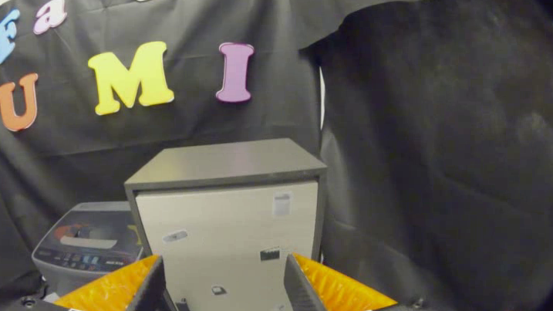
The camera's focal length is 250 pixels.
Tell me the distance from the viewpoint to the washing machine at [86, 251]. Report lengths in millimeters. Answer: Approx. 472mm
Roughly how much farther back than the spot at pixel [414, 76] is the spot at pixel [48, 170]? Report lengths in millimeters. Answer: Approx. 333mm
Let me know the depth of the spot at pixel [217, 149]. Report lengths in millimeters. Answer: Approx. 674mm
